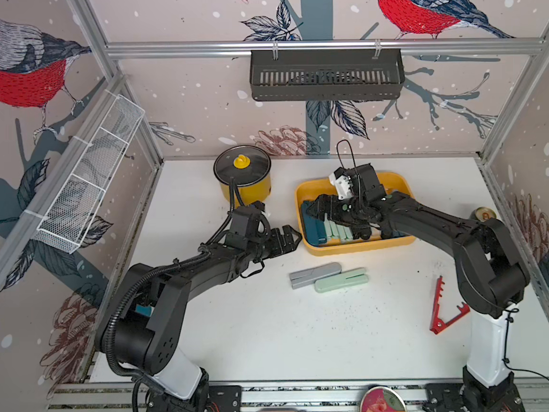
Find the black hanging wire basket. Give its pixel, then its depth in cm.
(298, 75), 108.2 cm
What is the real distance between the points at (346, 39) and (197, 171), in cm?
66.1
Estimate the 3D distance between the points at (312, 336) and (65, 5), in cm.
100.0
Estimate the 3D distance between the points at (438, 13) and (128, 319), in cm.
97.4
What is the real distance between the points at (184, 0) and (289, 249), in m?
0.681
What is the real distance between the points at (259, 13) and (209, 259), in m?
0.652
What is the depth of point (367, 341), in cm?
84.0
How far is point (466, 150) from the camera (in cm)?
126.7
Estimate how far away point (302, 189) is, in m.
1.063
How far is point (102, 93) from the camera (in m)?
0.918
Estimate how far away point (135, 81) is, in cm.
103.8
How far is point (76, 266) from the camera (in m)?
0.859
